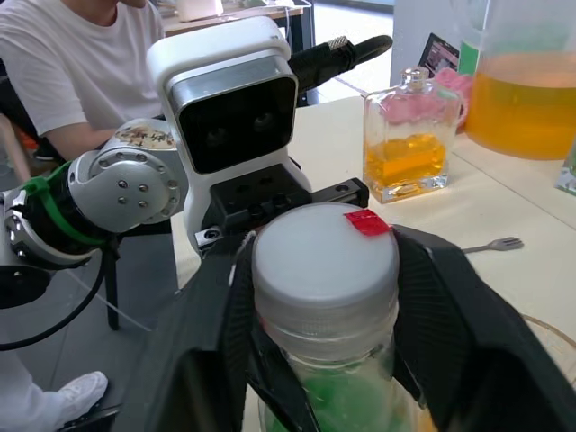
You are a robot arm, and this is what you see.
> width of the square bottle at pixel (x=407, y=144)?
To grasp the square bottle at pixel (x=407, y=144), the gripper must open about 101 millimeters.
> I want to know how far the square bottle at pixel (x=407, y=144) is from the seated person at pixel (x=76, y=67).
The actual distance between the square bottle at pixel (x=407, y=144) and the seated person at pixel (x=76, y=67) is close to 798 millimeters.
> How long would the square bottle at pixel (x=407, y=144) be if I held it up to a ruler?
The longest visible dimension of the square bottle at pixel (x=407, y=144) is 144 millimeters.
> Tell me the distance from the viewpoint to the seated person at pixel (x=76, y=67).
Looking through the camera, the seated person at pixel (x=76, y=67) is about 816 millimeters away.
